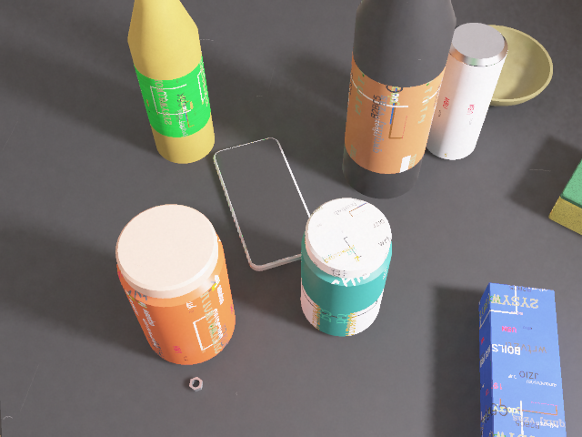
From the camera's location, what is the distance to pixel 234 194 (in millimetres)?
641

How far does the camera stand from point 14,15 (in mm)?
798

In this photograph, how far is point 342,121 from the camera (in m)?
0.702

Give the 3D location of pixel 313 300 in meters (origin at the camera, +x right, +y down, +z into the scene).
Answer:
(0.018, 0.065, 0.531)

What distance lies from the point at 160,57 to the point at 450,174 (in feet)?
0.982

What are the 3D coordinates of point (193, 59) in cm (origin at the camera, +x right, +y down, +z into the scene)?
(-8.4, -13.6, 57.6)

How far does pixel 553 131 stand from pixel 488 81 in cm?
15.2

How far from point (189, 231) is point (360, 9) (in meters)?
0.211

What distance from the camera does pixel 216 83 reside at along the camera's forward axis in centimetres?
73.4

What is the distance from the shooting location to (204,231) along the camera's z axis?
471 millimetres

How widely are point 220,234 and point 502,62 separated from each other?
0.291 m

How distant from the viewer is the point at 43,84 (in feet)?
2.411

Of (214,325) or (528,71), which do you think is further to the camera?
(528,71)

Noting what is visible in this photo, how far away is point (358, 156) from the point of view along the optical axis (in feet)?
2.002

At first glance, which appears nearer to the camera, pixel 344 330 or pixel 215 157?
pixel 344 330

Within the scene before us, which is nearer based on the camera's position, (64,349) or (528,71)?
(64,349)

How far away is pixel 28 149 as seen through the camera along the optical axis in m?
0.684
